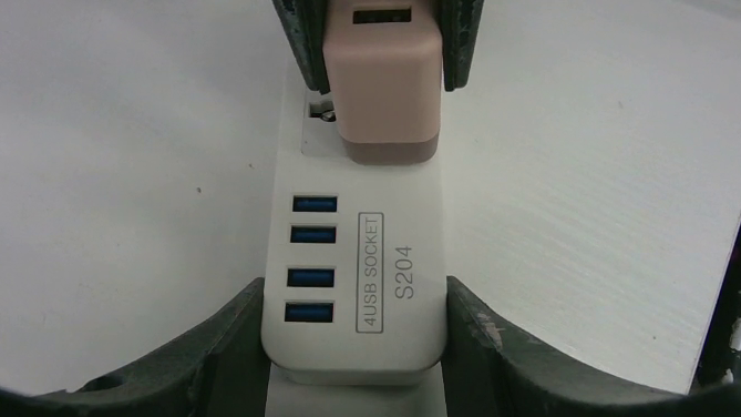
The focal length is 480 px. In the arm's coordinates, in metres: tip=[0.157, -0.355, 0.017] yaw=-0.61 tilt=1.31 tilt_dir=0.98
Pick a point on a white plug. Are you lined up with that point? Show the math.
White plug: pixel (354, 326)
Going straight down, the gripper lands at: (357, 287)
Offset right in the image ≈ 0.000 m
Offset up in the image ≈ -0.017 m
Image right, in the arm's axes = (cos(yaw), sin(yaw)) = (cos(-0.61), sin(-0.61)) = (0.820, -0.573)
Image up, in the arm's axes = (-sin(yaw), cos(yaw)) = (0.573, 0.820)
Move = offset right × image right + offset up × image up = 0.000 × (0.820, -0.573) + (-0.017) × (0.573, 0.820) = (-0.010, -0.014) m
Goal = tip + move = (0.157, -0.355) + (-0.010, -0.014) = (0.147, -0.369) m
Length of the move = √((-0.010)² + (-0.014)²) = 0.017 m
Lined up (within 0.02 m)? 0.017 < 0.02, so yes
